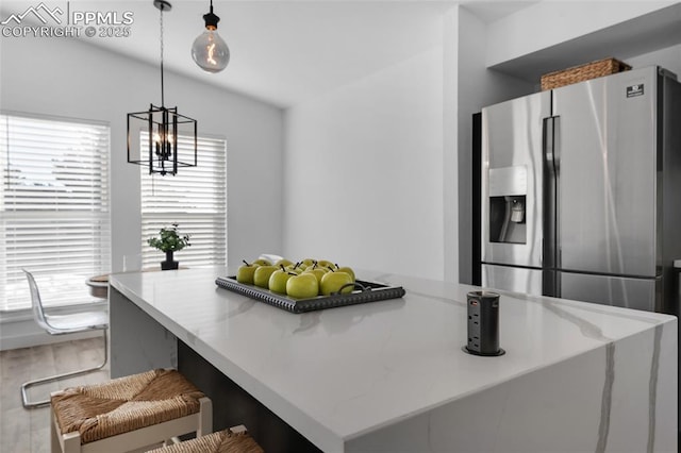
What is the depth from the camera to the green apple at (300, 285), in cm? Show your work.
Edges: (286, 285), (319, 285)
Real size across the line of sight ≈ 10.0 cm
Size in pixels = 319 - 286 = 33 px
Focal length ≈ 450 px
Distance from the camera = focal length × real size / size in pixels = 450 × 10.0 / 33 = 136.4 cm
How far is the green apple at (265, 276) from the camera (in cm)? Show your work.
Edges: (255, 269), (277, 269)
Real size across the line of sight ≈ 7.7 cm
Size in pixels = 277 - 255 = 22 px
Distance from the camera = focal length × real size / size in pixels = 450 × 7.7 / 22 = 157.5 cm
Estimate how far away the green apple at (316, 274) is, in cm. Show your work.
Edges: (303, 271), (320, 281)
Real size across the line of sight ≈ 6.6 cm
Size in pixels = √((320 - 303)² + (281 - 271)²) = 20 px
Distance from the camera = focal length × real size / size in pixels = 450 × 6.6 / 20 = 148.5 cm
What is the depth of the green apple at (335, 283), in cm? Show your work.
Edges: (319, 284), (354, 280)
Real size across the line of sight ≈ 11.0 cm
Size in pixels = √((354 - 319)² + (284 - 280)²) = 35 px
Distance from the camera = focal length × real size / size in pixels = 450 × 11.0 / 35 = 141.4 cm
